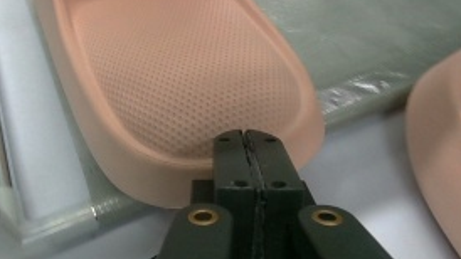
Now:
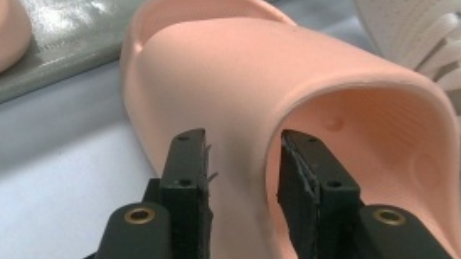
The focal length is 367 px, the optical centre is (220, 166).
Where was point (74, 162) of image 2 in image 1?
hidden
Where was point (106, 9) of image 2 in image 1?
[352, 49]
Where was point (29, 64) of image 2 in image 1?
hidden
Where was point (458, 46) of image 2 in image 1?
out of view
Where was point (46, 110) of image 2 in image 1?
[311, 172]
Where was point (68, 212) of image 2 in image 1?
out of view
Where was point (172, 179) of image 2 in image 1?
on the gripper
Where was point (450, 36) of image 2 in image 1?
out of view
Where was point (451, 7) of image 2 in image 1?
out of view
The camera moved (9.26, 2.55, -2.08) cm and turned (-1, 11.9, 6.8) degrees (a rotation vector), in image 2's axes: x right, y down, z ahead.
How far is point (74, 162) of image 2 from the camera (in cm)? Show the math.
Same point in image 1: hidden, so can't triangulate
Estimated depth ≈ 16.8 cm
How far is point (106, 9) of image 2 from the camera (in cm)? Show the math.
Same point in image 1: (352, 49)
Lens distortion: small
With the camera's turn undone = (352, 49) rotated by (1, -11.9, -6.8) degrees = (257, 38)
Shift in x = 257 − 106 = 151 px
Pixels from centre = 257 − 220 = 37 px
Depth = (focal length × move right − pixels from centre × move ahead) / shift = (367 × 9.26 − 37 × (-2.08)) / 151 = (3398.42 − (-76.96)) / 151 = 3475.38 / 151 = 23.0 cm
